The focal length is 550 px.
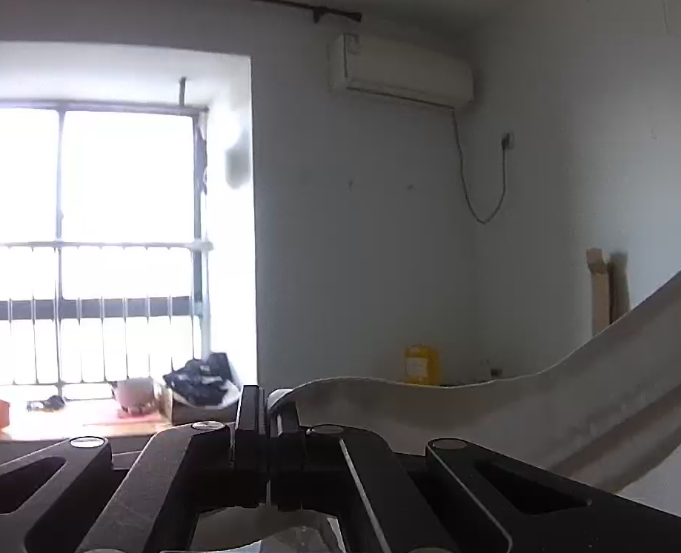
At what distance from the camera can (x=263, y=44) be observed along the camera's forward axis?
7.442ft

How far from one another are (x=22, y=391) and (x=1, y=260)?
24.28 inches

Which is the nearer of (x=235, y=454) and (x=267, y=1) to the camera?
(x=235, y=454)

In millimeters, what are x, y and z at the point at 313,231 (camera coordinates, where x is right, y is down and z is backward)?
(-109, -186, -2290)

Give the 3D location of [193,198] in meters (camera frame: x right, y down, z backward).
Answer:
(-0.707, -0.381, -2.605)

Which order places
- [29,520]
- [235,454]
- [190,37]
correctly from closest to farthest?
[29,520] → [235,454] → [190,37]

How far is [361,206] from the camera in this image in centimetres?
238.5

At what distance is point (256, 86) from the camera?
224.3 centimetres

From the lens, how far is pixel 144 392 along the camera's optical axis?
2268 millimetres

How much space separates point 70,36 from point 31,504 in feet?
7.663

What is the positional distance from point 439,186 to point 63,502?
101.09 inches

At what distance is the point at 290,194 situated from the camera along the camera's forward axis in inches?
89.06

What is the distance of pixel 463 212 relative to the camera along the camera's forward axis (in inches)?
101.75

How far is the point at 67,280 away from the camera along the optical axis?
2370mm

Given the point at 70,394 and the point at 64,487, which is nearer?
the point at 64,487

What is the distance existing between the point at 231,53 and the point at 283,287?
3.368 ft

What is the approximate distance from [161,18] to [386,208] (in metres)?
1.280

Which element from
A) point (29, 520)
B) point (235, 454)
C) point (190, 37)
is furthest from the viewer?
point (190, 37)

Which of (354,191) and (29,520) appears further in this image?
(354,191)

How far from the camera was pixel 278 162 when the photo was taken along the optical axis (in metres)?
2.254

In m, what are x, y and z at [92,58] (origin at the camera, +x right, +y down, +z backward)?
(-1.044, -0.946, -2.084)

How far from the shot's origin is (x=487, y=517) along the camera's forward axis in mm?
72
